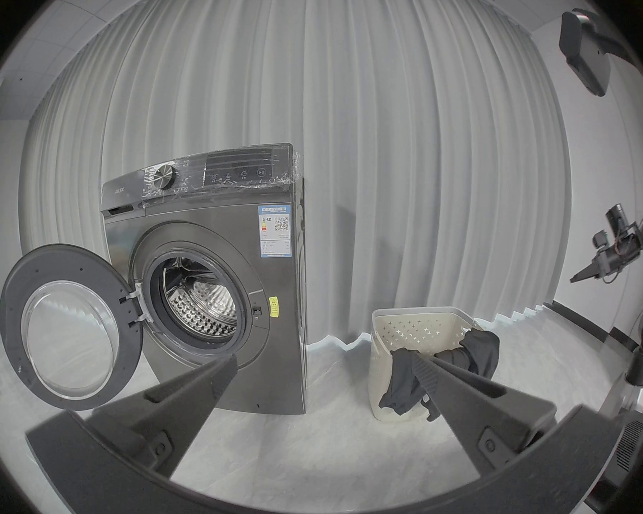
How far does the point at x=447, y=210 lie from the point of view of this shot? Round it. 81 centimetres.
How far does the point at x=371, y=114 lie from the point of view of this shot? Round it. 73 centimetres.
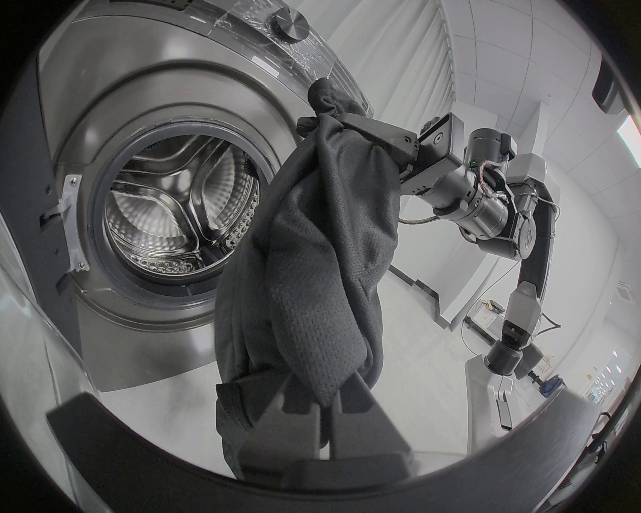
How far does the point at x=225, y=194 lie from the point of view of this shot? Round it. 53 centimetres.
How far does the point at x=188, y=341 lie from the point of view of this shot? Round it. 35 centimetres.
